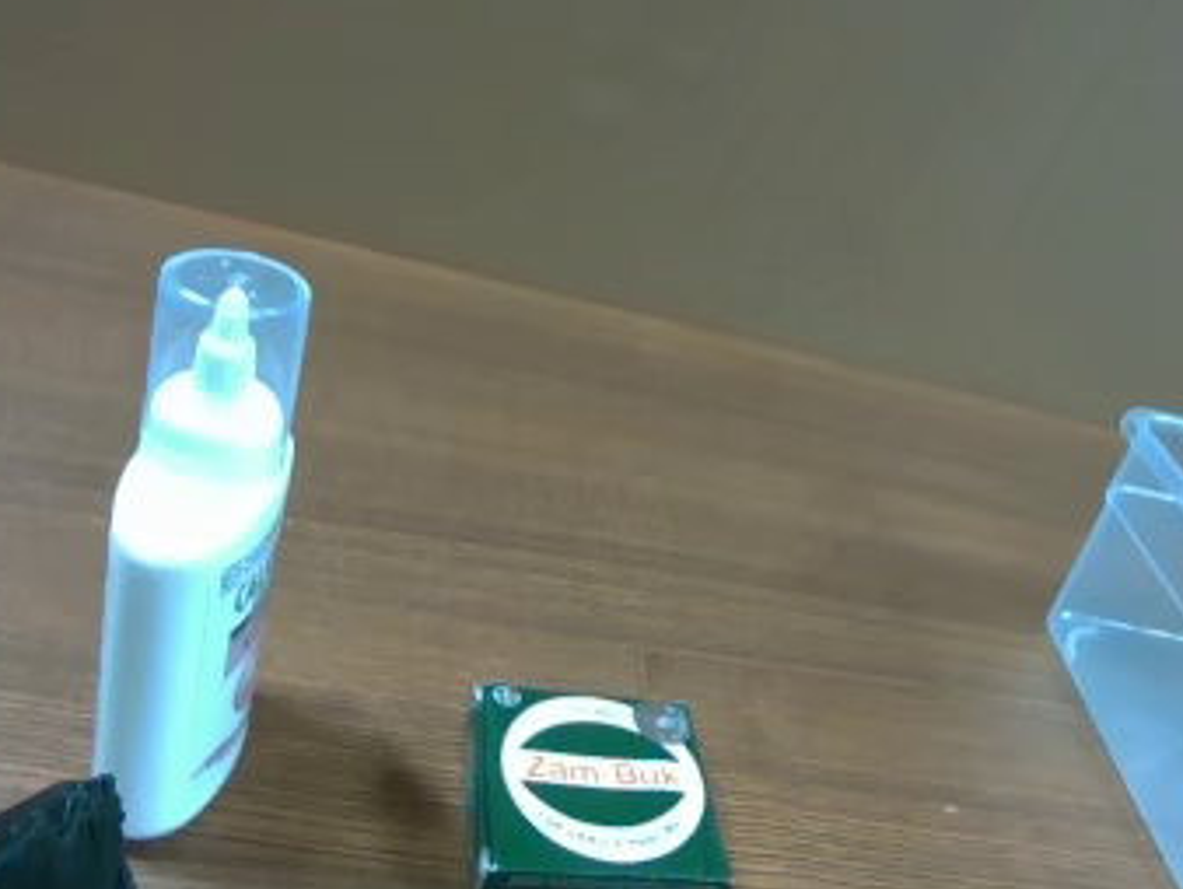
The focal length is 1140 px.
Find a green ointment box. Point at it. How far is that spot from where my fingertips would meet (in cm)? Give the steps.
Where the fingertips would meet: at (672, 839), depth ≈ 9.5 cm
Green ointment box: at (596, 838), depth ≈ 28.3 cm
Ahead = object depth - fingertip depth = 28.3 - 9.5 = 18.8 cm
Right of the fingertips ≈ -2.1 cm
Down from the fingertips ≈ 6.6 cm
Straight-line distance = √(ahead² + right² + down²) = √(18.8² + (-2.1)² + 6.6²) = 20.0 cm
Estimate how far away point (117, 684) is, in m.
0.248
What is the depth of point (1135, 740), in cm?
40.7
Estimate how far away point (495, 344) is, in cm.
55.2
